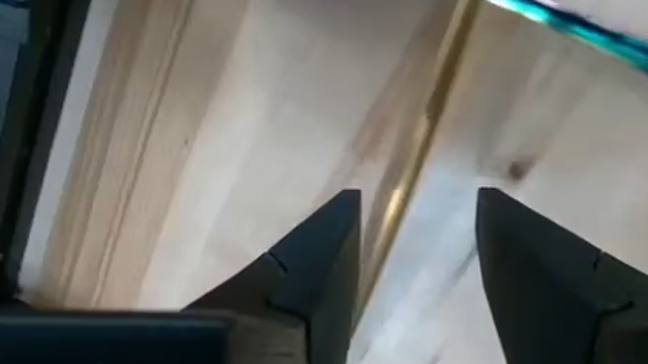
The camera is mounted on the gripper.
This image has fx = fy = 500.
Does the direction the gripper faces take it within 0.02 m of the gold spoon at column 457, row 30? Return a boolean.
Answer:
false
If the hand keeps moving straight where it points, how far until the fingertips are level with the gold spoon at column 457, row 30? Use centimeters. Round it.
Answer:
Around 1 cm to go.
